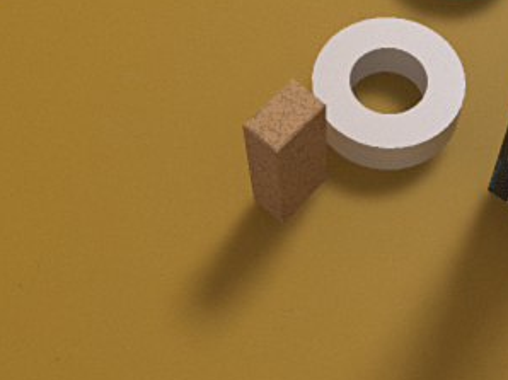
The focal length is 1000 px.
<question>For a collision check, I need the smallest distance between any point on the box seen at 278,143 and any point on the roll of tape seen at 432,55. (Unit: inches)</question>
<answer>0.5</answer>
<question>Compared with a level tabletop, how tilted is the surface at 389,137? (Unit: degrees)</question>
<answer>0</answer>
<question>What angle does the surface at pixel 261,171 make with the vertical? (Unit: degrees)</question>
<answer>0</answer>
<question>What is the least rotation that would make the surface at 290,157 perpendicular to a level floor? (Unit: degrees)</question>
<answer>0</answer>
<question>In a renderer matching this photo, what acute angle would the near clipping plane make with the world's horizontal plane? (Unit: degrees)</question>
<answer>26</answer>
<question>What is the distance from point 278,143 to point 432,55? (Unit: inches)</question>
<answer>3.8</answer>
